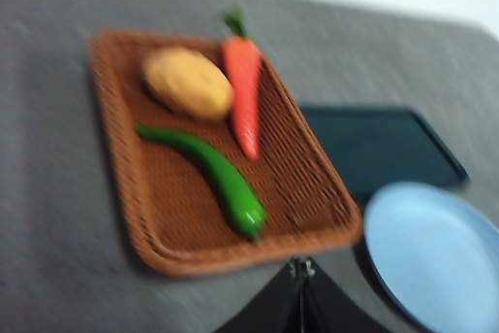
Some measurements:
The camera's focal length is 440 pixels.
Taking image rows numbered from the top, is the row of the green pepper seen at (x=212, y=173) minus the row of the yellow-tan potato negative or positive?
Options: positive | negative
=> positive
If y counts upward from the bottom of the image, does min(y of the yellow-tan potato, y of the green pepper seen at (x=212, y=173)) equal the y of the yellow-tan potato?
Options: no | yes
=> no
